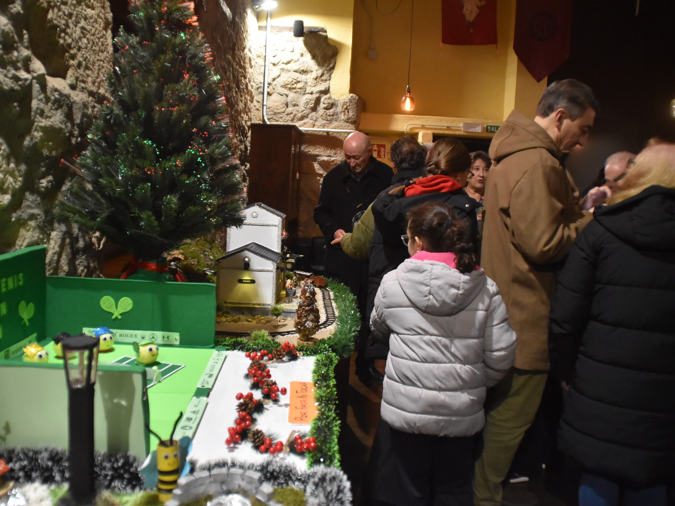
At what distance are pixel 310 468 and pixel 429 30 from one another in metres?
6.68

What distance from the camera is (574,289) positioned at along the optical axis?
62.9 inches

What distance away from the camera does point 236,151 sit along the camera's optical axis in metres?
4.29

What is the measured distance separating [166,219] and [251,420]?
0.69 m

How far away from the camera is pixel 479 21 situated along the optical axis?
6.43 metres

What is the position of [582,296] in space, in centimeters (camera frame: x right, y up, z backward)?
(74, -13, -159)

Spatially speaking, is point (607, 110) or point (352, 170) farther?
point (607, 110)

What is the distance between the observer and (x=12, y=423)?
41.2 inches

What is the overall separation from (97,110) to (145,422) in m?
1.38

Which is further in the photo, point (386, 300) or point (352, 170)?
point (352, 170)

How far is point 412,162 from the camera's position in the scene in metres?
2.51

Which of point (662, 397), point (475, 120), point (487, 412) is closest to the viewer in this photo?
point (662, 397)

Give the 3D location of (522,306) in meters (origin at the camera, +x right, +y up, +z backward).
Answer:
(0.64, -0.18, -1.81)

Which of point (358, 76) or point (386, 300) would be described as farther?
point (358, 76)

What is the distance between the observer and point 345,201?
356cm

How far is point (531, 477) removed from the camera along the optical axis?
7.90 ft

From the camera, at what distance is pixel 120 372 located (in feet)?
3.36

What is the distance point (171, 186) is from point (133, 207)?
0.13m

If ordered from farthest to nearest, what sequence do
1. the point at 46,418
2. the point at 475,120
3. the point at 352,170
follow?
the point at 475,120 > the point at 352,170 > the point at 46,418

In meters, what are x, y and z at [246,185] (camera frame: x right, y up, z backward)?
(-0.87, 0.65, -4.99)

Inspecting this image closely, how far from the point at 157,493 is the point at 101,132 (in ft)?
3.74

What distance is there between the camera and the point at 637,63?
6.63m

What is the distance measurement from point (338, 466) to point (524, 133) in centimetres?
129
